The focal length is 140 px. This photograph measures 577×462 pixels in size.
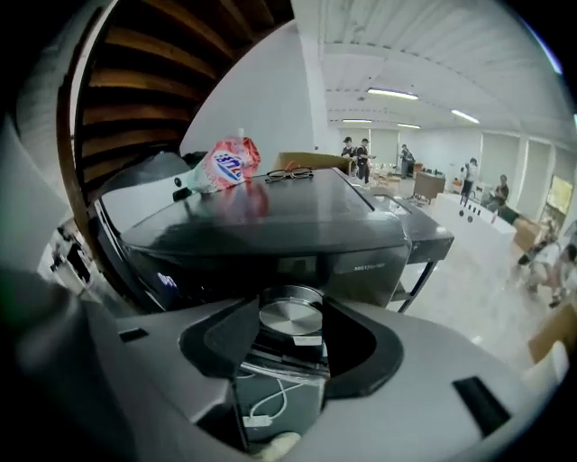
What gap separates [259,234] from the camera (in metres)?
0.122

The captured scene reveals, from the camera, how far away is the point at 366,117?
13.023 ft

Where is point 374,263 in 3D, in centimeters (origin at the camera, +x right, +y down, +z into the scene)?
(7.0, 2.7, 10.1)

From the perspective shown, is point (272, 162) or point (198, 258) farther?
point (272, 162)

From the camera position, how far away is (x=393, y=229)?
0.104 meters

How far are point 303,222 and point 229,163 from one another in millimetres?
434

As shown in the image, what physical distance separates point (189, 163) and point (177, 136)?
0.978 metres

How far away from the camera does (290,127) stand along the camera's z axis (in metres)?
1.254

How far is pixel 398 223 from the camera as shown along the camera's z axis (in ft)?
0.358

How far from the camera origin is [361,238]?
103mm

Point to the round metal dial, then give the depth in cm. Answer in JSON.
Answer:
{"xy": [290, 318], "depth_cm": 10.4}

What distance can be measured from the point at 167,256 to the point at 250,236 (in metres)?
0.100

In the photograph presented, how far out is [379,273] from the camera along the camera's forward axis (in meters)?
0.104

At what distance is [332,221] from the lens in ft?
0.400

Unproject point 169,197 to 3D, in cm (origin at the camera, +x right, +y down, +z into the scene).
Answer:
(-57.0, -15.6, 50.8)

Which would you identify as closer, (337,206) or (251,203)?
(337,206)

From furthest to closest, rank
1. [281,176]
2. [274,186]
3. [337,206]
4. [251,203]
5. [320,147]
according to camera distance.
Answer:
[320,147]
[281,176]
[274,186]
[251,203]
[337,206]

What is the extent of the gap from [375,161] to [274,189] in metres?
6.478
